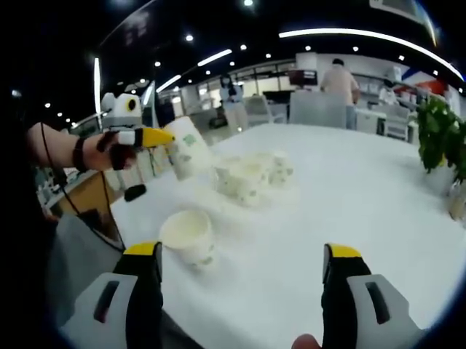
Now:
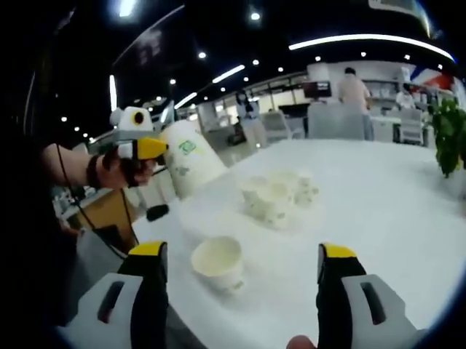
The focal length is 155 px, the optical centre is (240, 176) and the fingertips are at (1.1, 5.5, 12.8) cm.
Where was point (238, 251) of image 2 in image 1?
[205, 225]
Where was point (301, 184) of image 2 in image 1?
[276, 163]
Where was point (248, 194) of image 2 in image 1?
[222, 171]
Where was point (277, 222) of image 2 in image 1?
[249, 200]
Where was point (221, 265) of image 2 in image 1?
[188, 237]
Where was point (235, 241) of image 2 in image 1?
[203, 215]
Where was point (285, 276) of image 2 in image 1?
[254, 254]
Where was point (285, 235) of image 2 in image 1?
[257, 213]
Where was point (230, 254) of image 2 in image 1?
[197, 228]
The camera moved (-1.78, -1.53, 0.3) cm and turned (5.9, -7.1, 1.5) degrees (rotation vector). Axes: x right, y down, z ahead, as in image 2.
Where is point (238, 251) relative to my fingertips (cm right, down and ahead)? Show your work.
Match in image 1: (205, 225)
Lens distortion: too large to triangulate
Depth: about 18.7 cm
Right of the camera: about -0.3 cm
Down from the camera: about 9.9 cm
Offset = (right, down, depth) - fingertips = (-0.3, 9.9, 18.7) - (1.1, 5.5, 12.8) = (-1.4, 4.4, 5.9) cm
Would closing now pinch that exact spot? no
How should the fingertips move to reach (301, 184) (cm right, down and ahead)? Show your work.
Match in image 1: (276, 163)
Lens distortion: small
Without the rotation = (276, 163) rotated by (-5.9, 7.1, -1.5) degrees = (297, 178)
Disparity in y = 178 - 184 = -6 px, too small to triangulate
Depth: about 35.2 cm
Right of the camera: about 14.7 cm
Down from the camera: about 1.8 cm
Offset = (right, down, depth) - fingertips = (14.7, 1.8, 35.2) - (1.1, 5.5, 12.8) = (13.6, -3.7, 22.4) cm
Would closing now pinch that exact spot? no
